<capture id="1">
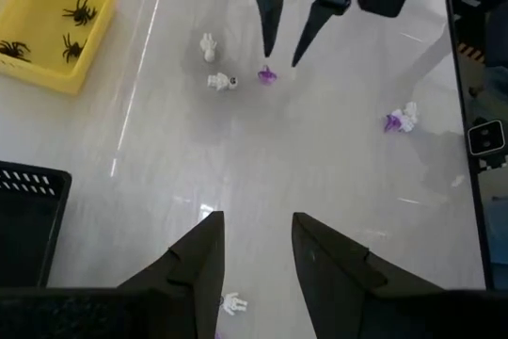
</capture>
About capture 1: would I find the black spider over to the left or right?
Left.
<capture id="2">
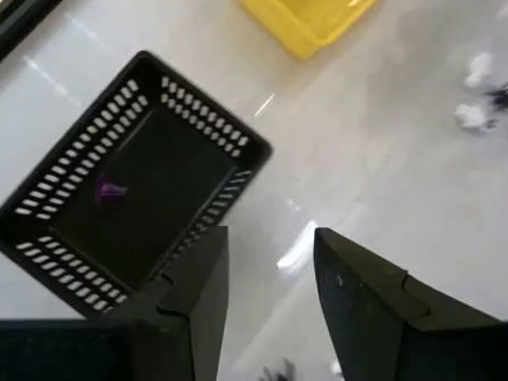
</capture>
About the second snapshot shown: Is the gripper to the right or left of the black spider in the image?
Left.
